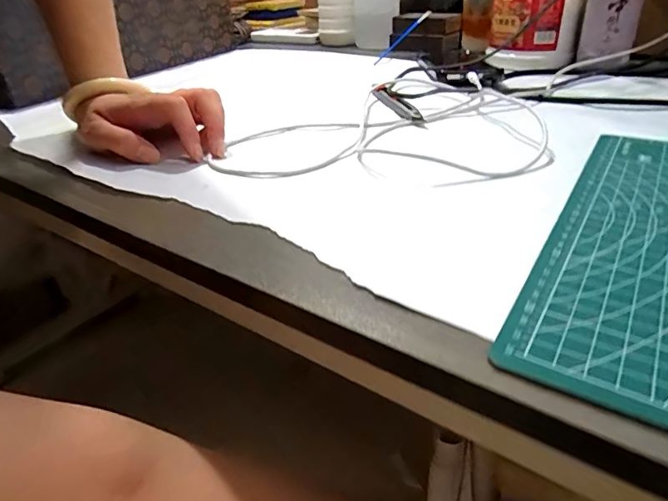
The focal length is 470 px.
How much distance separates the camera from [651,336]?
0.596ft

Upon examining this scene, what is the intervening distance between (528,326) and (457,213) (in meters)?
0.319

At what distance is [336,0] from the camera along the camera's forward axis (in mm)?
836

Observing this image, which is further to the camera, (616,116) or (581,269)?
(616,116)

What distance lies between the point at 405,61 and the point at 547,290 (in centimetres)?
60.1

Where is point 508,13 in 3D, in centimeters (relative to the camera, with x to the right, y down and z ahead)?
(22.3, -30.4, 59.5)

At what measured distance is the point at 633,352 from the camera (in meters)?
0.176

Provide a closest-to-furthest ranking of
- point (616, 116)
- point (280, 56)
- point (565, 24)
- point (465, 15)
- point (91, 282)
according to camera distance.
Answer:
1. point (616, 116)
2. point (565, 24)
3. point (465, 15)
4. point (280, 56)
5. point (91, 282)

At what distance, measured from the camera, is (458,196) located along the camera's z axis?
488 mm

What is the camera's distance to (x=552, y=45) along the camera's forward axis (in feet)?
1.947

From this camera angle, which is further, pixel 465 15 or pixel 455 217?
pixel 465 15

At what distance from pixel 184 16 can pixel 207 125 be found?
1.646ft

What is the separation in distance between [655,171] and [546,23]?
1.210 ft

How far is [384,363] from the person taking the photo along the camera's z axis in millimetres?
195

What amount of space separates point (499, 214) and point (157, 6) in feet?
1.977

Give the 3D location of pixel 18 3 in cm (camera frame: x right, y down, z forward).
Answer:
(-36.4, -28.5, 53.4)

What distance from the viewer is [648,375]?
16.4 cm

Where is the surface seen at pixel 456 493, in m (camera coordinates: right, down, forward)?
(0.122, 0.241, 0.479)

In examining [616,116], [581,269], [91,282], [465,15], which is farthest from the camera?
[91,282]

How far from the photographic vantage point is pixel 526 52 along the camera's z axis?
0.607 metres

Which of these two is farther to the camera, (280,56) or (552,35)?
(280,56)

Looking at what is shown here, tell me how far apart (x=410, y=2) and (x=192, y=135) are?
2.387ft

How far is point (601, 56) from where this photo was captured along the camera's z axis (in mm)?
572
